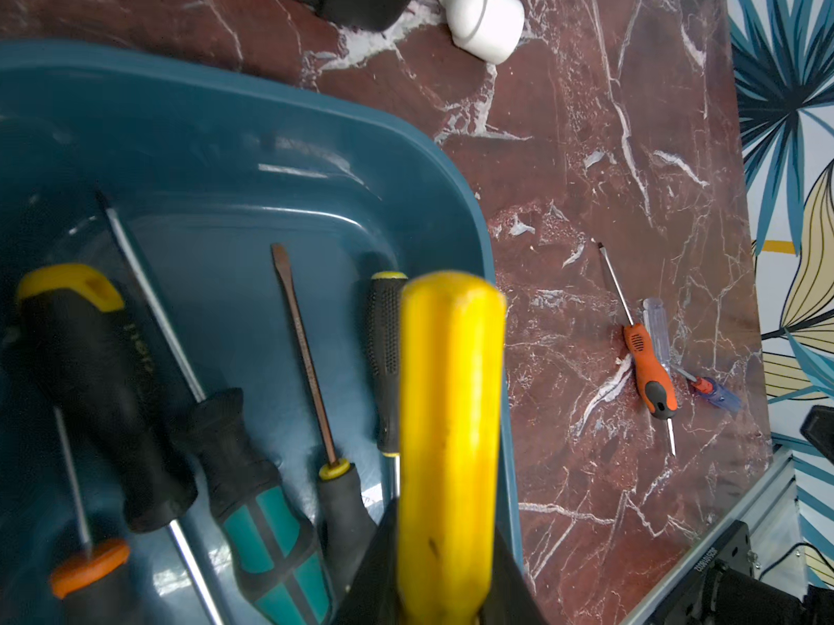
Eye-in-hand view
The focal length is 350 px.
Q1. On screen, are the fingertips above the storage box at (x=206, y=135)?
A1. No.

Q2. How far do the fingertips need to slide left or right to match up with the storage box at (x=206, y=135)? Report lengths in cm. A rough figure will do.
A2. 7cm to the left.

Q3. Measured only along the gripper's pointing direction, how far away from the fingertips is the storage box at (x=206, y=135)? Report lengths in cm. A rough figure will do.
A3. 6cm.

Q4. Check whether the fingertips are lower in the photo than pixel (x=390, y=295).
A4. Yes.

